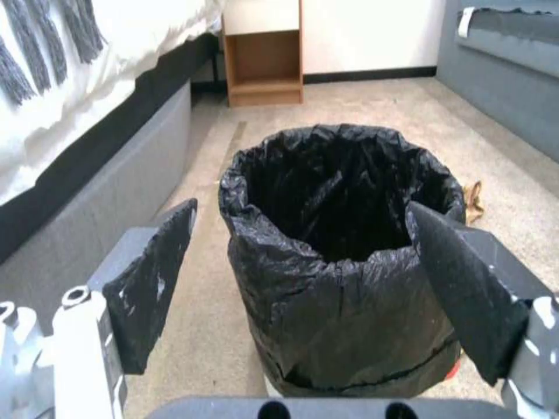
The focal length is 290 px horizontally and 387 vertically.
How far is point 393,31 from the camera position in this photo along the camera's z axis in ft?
5.295

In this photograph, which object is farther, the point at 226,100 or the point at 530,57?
the point at 226,100

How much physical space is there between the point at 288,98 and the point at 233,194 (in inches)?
49.67

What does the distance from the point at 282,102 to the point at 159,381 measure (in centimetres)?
122.8

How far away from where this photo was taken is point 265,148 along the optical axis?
0.395 metres

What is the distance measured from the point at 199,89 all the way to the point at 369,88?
1.021 m

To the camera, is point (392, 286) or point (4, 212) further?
point (4, 212)

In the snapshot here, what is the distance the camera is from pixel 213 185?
91.5 cm

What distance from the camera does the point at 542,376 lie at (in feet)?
0.207

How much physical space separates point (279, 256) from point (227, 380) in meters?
0.288

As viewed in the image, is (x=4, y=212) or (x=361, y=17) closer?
(x=4, y=212)

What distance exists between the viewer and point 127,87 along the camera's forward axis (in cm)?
60.2

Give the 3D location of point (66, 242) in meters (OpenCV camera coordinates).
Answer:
(-0.360, 0.038, 0.470)

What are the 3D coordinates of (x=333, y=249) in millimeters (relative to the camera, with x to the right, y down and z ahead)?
(89, 47, 474)

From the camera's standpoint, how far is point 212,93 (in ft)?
5.625

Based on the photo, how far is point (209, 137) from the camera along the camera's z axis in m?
1.214

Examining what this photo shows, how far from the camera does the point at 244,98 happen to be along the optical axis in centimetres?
148.9
